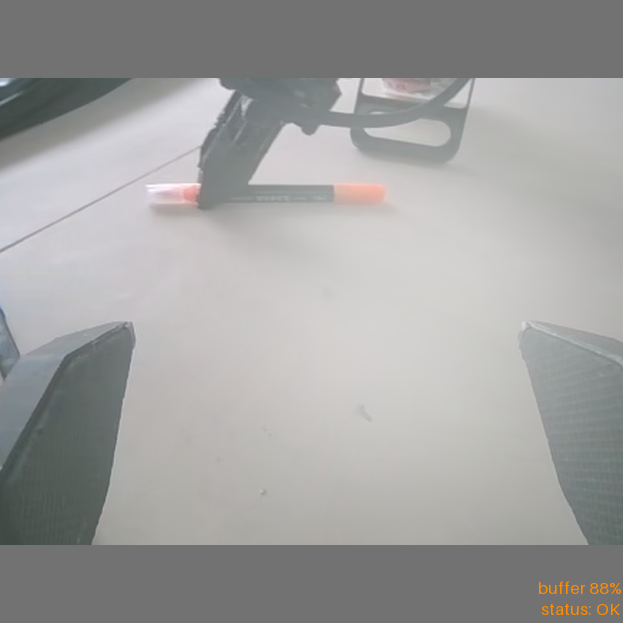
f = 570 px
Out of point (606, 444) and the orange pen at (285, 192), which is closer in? Should be point (606, 444).
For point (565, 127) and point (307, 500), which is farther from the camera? Point (565, 127) is further.
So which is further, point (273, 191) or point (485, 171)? Point (485, 171) is more distant.
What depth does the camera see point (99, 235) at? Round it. Roughly 29 centimetres.
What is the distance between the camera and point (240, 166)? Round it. Estimated at 31 centimetres.
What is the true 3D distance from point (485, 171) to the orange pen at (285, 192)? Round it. 14 centimetres or so.
